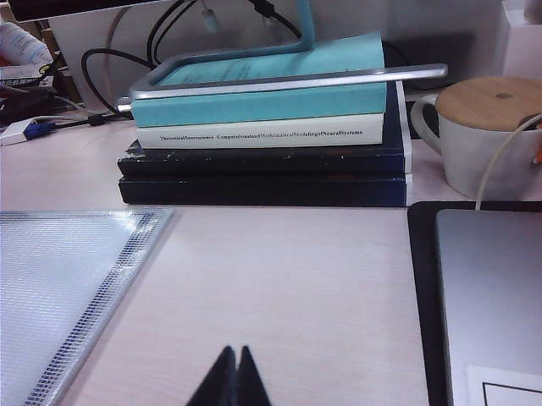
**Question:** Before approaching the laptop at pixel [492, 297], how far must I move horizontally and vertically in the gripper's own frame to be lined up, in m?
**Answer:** right by 0.134m / down by 0.085m

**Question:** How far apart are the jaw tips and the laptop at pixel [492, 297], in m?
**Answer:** 0.191m

